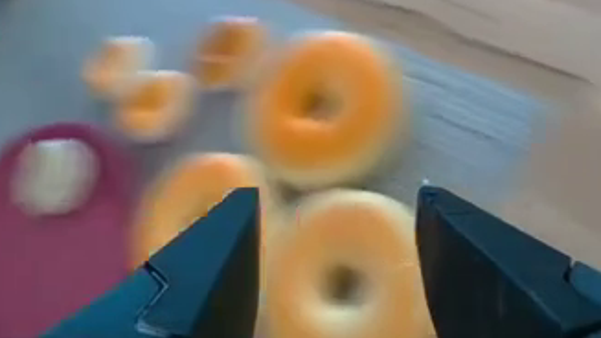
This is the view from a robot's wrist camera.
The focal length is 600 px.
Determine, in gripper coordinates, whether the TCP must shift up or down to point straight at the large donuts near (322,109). down
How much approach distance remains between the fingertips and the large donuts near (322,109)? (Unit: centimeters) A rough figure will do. 18
